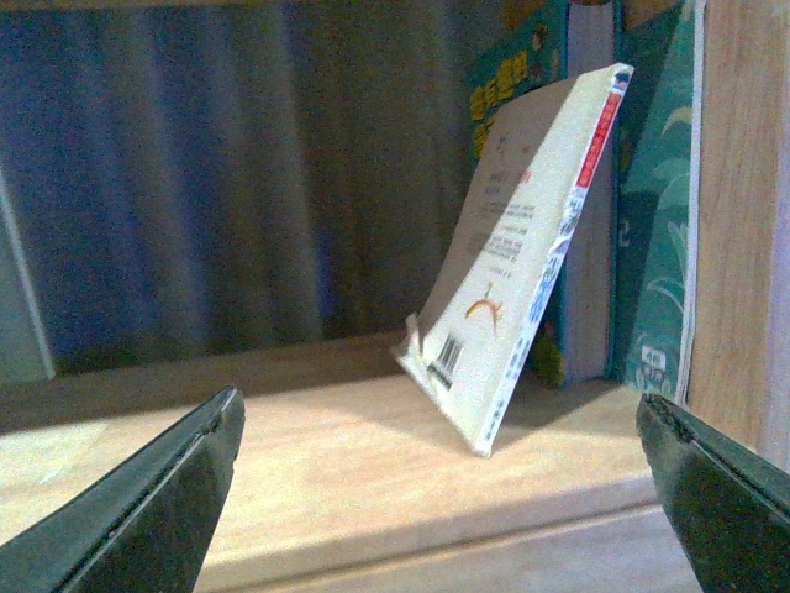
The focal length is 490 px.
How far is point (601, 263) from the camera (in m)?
0.32
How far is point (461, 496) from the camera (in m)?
0.23
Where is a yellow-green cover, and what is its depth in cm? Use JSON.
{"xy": [519, 85], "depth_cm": 34.4}
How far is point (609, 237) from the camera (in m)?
0.32
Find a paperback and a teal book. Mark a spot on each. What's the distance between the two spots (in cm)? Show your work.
Paperback: pixel (526, 266), depth ≈ 26.0 cm
Teal book: pixel (653, 224), depth ≈ 28.2 cm
Difference across the image ≈ 8.3 cm
Depth difference = 28.2 − 26.0 = 2.2 cm
Distance = √(difference across the image² + depth difference²) = √(8.3² + 2.2²) = 8.6 cm
